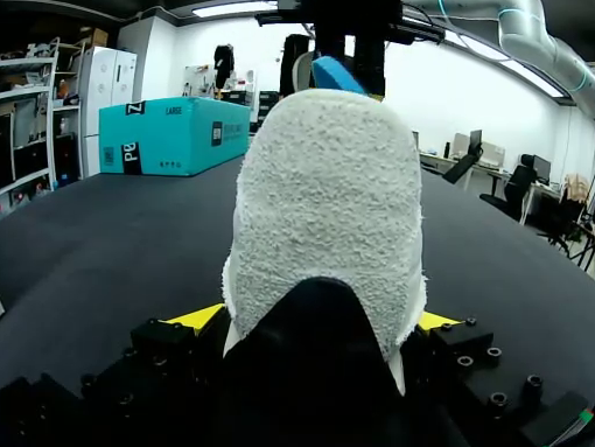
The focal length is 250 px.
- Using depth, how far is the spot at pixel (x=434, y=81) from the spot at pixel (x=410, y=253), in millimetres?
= 3760
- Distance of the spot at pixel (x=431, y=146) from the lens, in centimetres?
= 297.8
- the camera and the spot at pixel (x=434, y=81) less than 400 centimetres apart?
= Yes.
